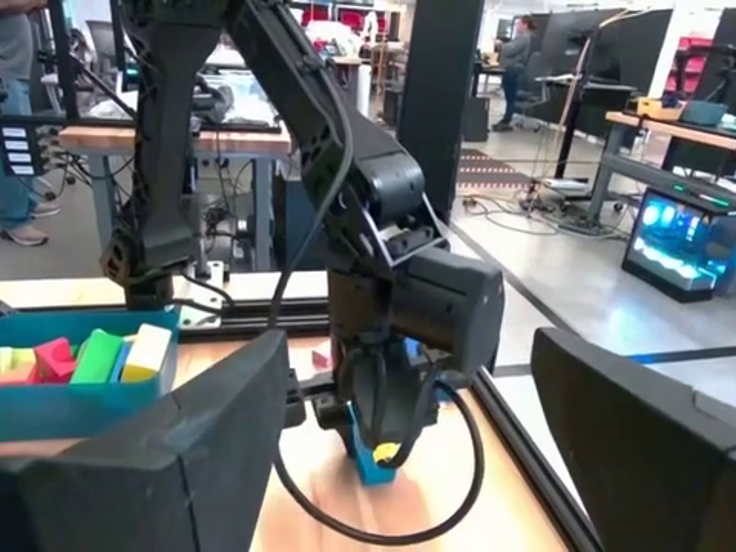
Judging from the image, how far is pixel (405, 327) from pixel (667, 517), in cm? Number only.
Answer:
26.2
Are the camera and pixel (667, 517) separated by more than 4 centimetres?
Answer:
yes
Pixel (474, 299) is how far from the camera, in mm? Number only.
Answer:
305
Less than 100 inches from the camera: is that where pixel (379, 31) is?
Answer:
no
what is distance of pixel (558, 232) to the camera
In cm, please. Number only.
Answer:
357.2
